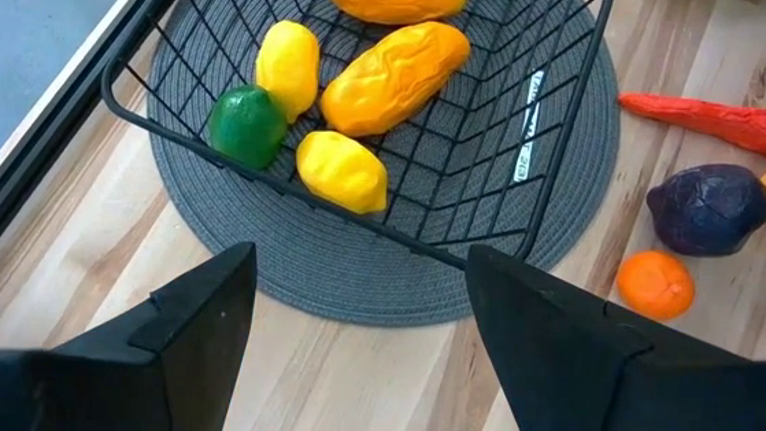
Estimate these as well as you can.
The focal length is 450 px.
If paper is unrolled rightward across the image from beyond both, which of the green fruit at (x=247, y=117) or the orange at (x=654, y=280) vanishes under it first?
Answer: the green fruit
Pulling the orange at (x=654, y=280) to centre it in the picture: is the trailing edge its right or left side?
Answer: right
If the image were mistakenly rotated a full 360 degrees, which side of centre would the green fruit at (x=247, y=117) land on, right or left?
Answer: left
